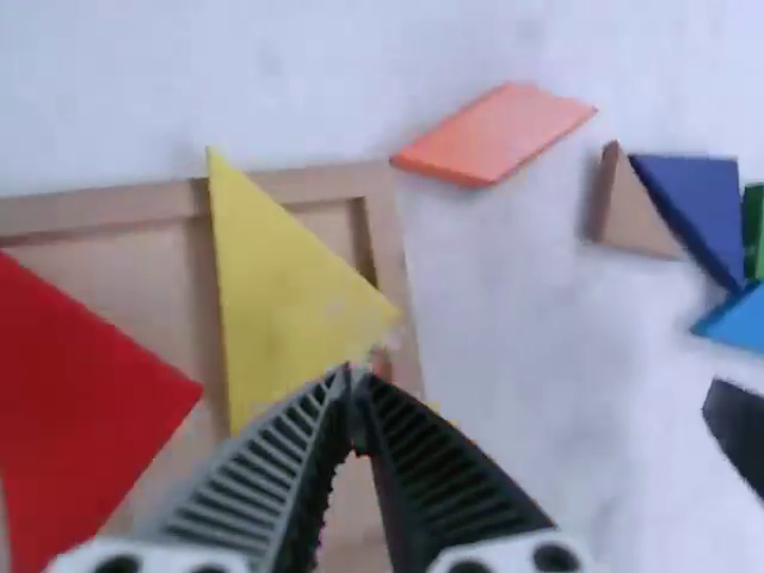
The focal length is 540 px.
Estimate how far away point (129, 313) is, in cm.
14.9
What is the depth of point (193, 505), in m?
0.084
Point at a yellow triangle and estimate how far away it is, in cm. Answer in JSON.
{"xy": [281, 305], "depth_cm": 15.3}
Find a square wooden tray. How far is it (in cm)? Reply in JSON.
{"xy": [109, 207], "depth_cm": 14.3}
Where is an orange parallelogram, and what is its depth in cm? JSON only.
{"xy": [496, 133], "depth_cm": 17.1}
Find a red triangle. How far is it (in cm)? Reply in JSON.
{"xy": [72, 407], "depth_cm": 14.0}
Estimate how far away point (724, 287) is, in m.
0.200
